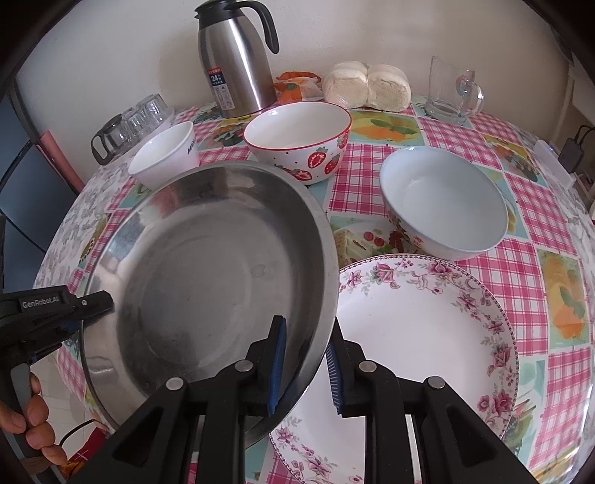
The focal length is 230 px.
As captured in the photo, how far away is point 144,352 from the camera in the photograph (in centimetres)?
14.6

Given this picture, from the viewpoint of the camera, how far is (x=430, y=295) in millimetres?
152

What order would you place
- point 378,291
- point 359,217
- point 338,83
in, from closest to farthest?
point 378,291 < point 359,217 < point 338,83

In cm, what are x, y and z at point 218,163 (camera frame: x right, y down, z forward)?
(-7.6, -9.0, 18.4)

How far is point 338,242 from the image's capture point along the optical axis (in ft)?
0.650

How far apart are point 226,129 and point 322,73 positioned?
0.893 feet

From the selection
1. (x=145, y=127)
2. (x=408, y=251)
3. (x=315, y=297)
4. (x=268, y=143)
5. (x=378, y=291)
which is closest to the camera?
(x=315, y=297)

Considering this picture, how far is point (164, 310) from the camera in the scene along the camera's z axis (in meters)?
0.161

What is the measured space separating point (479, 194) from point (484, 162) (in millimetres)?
147

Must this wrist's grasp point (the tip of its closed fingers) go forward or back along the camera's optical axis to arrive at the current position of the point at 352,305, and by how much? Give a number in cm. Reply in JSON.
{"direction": "forward", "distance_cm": 3.0}

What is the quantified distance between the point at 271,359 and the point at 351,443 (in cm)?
10.2

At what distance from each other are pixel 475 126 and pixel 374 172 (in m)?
0.288

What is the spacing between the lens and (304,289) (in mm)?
140

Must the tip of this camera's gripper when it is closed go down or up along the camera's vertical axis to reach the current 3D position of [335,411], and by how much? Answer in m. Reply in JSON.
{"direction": "down", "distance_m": 0.064}

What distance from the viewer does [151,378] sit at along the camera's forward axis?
135 millimetres

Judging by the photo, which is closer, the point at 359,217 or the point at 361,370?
the point at 361,370

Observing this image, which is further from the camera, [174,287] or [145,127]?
[145,127]

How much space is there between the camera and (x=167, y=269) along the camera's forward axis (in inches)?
7.06

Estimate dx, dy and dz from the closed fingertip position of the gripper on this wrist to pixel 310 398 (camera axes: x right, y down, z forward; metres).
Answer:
(0.005, 0.055, 0.005)

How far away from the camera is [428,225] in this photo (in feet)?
0.541

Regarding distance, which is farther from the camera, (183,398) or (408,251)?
(408,251)

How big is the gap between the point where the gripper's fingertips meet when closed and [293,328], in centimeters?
0.8

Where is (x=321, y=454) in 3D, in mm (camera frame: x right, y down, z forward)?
(13, 127, 111)

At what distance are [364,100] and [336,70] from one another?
0.230 ft

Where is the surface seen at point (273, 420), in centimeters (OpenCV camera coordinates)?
(-1.2, 6.8, 8.2)

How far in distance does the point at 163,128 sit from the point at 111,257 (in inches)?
18.63

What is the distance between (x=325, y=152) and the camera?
7.42 inches
